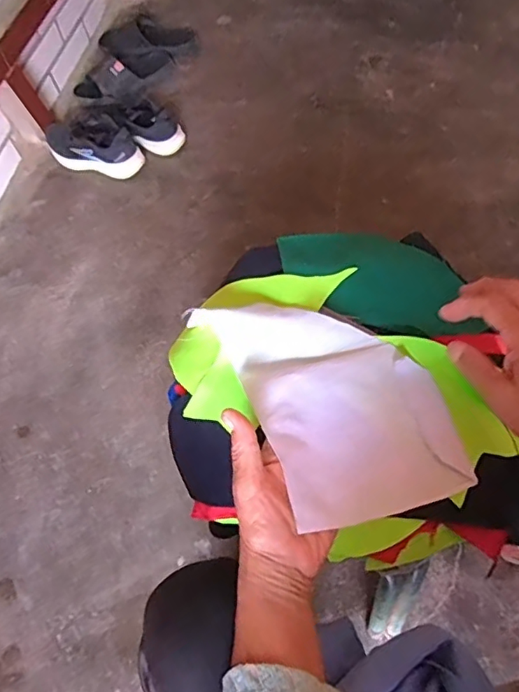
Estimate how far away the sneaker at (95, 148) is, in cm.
125.3
